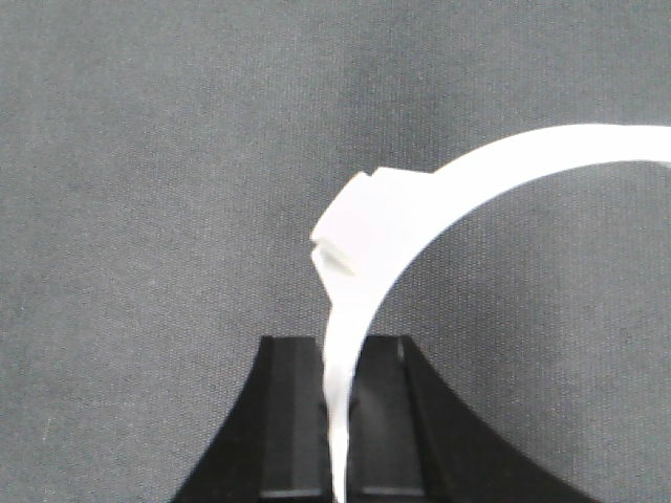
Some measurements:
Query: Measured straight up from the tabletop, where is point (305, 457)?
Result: around 8.1 inches
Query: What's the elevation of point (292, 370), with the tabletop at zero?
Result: around 7.3 inches
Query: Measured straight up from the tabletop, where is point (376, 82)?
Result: around 0.0 inches
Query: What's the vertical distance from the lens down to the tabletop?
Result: around 11.3 inches
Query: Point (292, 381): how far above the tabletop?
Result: around 7.4 inches
